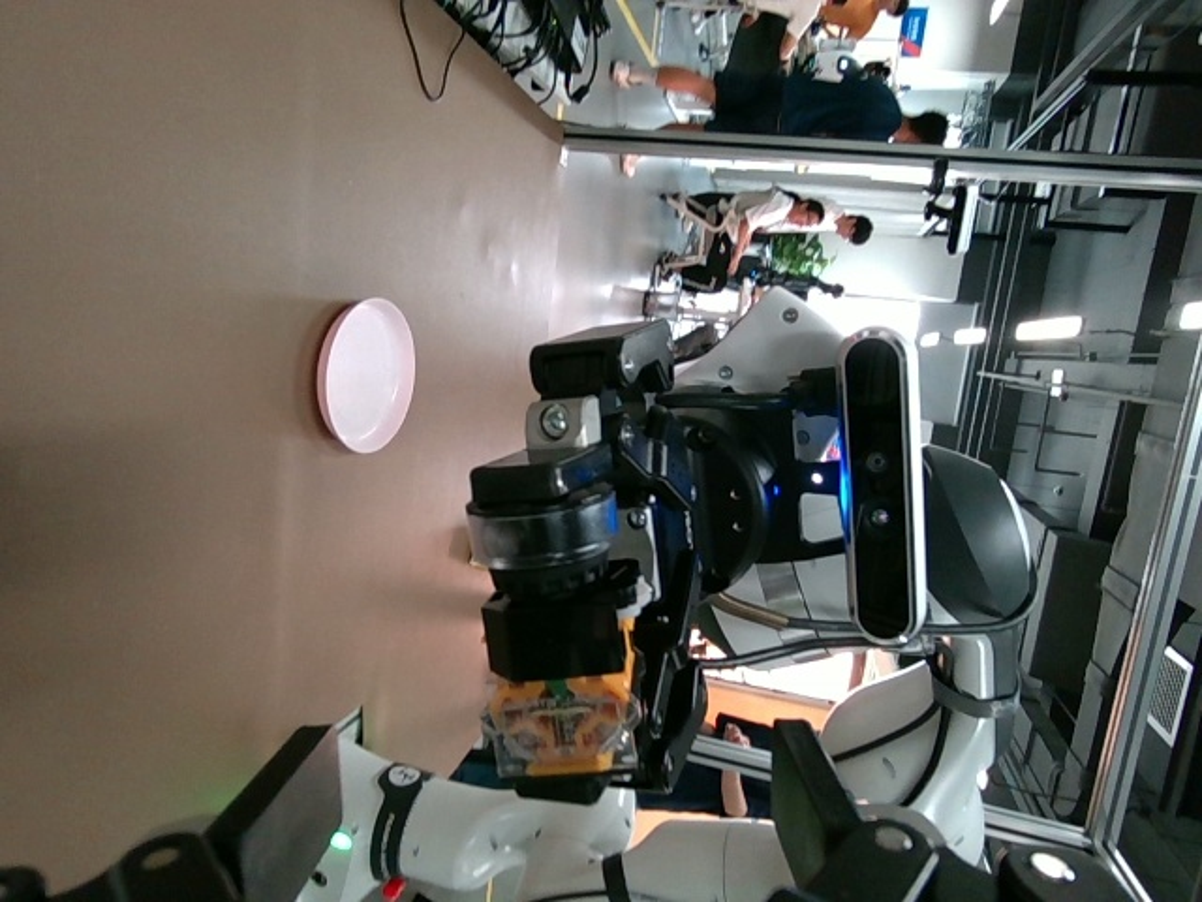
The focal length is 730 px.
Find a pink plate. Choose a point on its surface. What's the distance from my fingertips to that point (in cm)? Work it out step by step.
Where the fingertips would meet: at (561, 734), depth ≈ 16.4 cm
Pink plate: at (363, 374), depth ≈ 86.4 cm
Forward = object depth - fingertip depth = 86.4 - 16.4 = 70.0 cm
Right of the fingertips ≈ -27.9 cm
Down from the fingertips ≈ -16.2 cm
Straight-line distance = sqrt(forward^2 + right^2 + down^2) = sqrt(70.0^2 + (-27.9)^2 + (-16.2)^2) = 77.1 cm
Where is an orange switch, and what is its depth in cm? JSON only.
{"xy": [564, 724], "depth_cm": 14.9}
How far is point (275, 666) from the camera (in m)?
0.799
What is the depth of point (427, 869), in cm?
83.6
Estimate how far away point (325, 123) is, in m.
0.743
